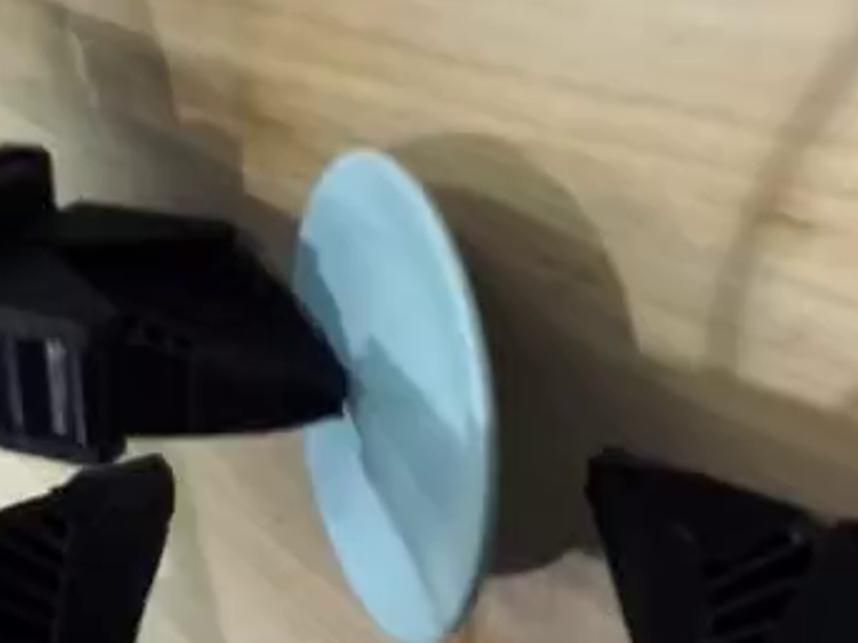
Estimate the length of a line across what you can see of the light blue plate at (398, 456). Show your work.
Real span: about 11.1 cm
Opposite edges: (383, 156), (412, 641)
Apparent span = sqrt((412 - 383)^2 + (641 - 156)^2) = 486 px
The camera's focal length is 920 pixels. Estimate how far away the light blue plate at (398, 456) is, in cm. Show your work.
Distance from the camera = focal length * real span / apparent span = 920 * 11.1 / 486 = 21.0 cm
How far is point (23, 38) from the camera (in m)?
0.333
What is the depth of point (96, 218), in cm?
26.7
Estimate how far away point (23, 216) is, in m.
0.258
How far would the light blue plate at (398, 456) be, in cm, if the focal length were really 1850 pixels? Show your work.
Distance from the camera = focal length * real span / apparent span = 1850 * 11.1 / 486 = 42.3 cm
